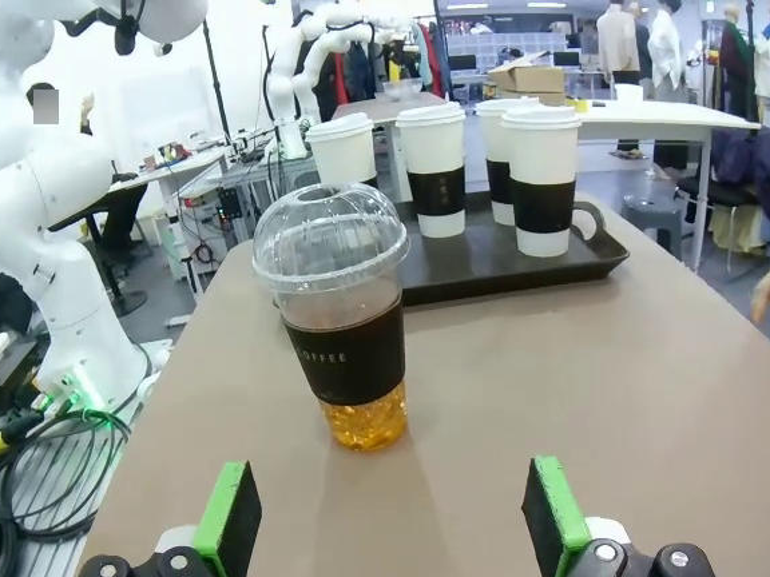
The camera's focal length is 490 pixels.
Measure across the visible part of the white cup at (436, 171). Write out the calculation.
Physical size ≈ 7.0 cm
Edge pixels: (410, 176), (464, 167)
Size in pixels = √((464 − 410)² + (176 − 167)²) = 55 px
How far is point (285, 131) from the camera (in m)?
2.059
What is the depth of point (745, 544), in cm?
21.4
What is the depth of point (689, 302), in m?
0.437
